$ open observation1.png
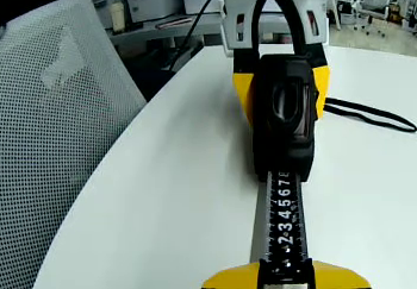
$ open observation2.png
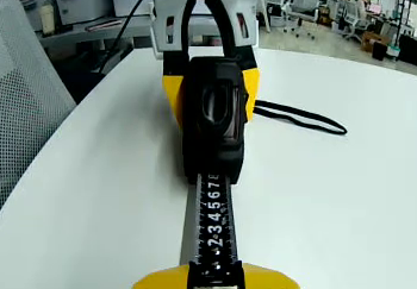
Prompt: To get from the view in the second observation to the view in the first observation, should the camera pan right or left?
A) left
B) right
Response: A

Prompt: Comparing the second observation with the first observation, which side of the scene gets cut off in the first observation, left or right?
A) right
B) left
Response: A

